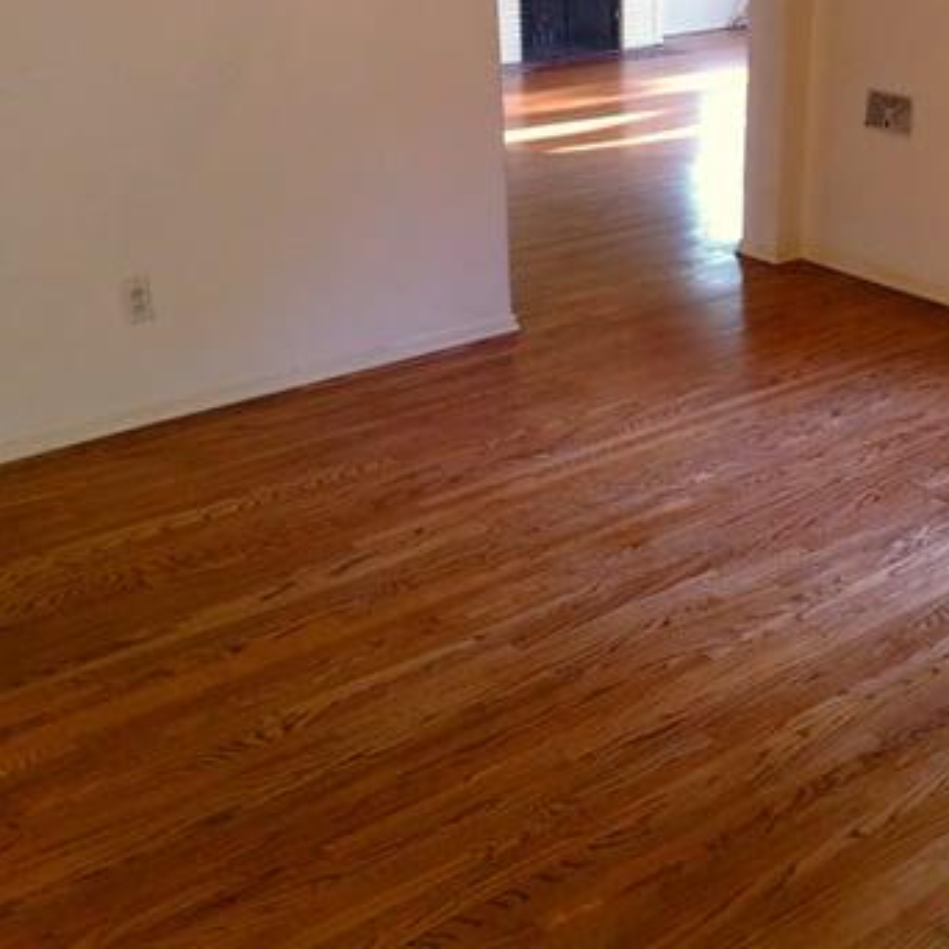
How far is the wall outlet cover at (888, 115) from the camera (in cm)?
451.2
